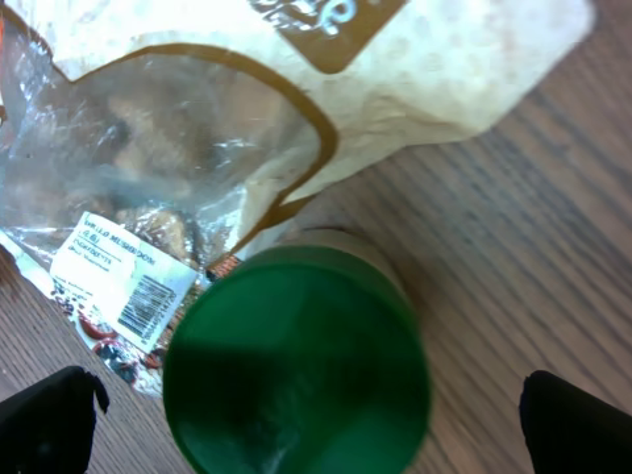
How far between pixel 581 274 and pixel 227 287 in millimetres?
147

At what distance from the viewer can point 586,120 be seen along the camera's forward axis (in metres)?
0.167

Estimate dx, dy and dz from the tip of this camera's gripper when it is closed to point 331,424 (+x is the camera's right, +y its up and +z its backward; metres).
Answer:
(0.003, -0.010, -0.006)

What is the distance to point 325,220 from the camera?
182 mm

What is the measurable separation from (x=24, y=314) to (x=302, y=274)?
17.3 cm

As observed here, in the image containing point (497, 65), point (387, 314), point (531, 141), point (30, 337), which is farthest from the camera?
point (30, 337)

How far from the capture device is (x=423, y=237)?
6.99 inches

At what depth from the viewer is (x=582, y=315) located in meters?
0.173

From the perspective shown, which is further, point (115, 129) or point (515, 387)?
point (515, 387)

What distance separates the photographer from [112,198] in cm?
15.7

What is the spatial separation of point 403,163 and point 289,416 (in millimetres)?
112

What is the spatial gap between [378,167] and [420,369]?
0.324 ft

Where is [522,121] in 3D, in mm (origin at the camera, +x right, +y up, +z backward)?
(82, 46, -169)

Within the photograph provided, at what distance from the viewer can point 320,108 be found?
12.5cm

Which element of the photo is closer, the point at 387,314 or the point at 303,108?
the point at 387,314

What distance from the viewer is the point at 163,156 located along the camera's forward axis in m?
0.141

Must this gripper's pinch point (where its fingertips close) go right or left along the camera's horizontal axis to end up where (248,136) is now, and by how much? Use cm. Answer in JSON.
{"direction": "left", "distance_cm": 2.2}

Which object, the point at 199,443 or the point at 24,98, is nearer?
the point at 199,443

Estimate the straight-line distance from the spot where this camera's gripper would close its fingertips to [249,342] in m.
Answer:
0.020

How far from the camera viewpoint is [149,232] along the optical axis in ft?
0.545

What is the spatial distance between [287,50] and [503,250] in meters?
0.118

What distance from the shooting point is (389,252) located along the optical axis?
17.9 cm

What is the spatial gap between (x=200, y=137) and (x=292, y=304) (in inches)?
2.65

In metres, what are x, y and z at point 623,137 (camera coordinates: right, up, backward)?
(0.121, 0.039, -0.166)

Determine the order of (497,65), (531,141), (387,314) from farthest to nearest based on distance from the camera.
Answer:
(531,141), (497,65), (387,314)

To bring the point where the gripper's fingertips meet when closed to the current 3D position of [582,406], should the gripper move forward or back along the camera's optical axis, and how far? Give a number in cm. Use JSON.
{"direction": "back", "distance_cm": 2.0}

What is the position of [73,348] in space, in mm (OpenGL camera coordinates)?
(-114, -52, -200)
